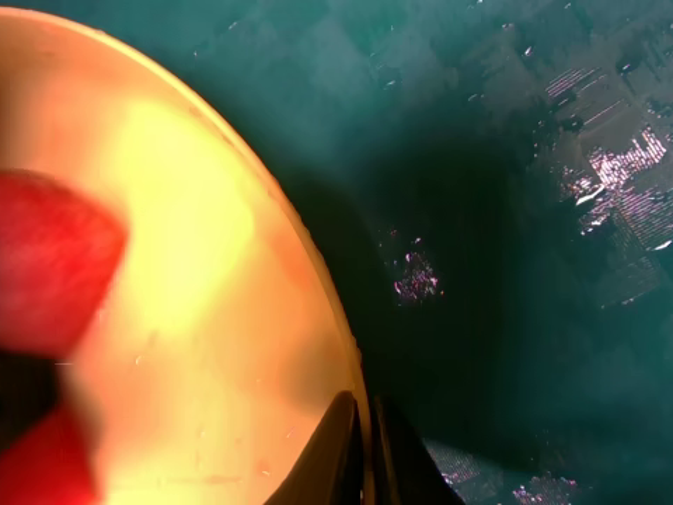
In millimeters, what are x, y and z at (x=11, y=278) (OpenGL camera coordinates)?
(-77, -6, -112)

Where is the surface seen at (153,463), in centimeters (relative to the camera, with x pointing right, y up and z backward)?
(-4.6, -5.3, -11.7)

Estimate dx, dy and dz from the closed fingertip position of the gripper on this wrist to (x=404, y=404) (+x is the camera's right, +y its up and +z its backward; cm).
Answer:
(0.9, 0.1, -0.4)

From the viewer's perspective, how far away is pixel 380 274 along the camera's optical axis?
0.10 metres

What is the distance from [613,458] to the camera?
0.285ft

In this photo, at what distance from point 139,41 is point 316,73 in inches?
1.81

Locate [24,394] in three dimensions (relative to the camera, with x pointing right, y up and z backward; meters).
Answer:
(-0.079, -0.036, -0.120)

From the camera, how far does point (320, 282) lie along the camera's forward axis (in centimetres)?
9.9

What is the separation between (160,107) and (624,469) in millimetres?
126

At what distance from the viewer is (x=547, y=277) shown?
3.43 inches

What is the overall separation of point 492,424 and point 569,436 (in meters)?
0.01

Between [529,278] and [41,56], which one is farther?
[41,56]

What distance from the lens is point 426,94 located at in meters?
0.09

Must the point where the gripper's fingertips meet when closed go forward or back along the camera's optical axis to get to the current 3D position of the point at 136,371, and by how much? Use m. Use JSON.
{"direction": "forward", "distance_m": 0.022}

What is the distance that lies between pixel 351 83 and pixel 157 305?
6.9cm

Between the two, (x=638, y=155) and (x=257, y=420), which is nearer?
(x=638, y=155)

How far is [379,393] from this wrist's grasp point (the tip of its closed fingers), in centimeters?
0.7

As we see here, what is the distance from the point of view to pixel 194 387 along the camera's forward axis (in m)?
0.11

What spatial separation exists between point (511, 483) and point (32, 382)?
120mm

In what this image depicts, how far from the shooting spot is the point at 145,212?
112 mm

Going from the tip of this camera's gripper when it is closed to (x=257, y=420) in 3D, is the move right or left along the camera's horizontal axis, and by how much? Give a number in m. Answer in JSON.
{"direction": "left", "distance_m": 0.024}

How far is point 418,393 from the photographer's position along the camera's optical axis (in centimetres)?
9.8

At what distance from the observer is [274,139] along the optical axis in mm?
102

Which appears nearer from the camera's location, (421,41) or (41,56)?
(421,41)

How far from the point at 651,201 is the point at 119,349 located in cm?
12.4
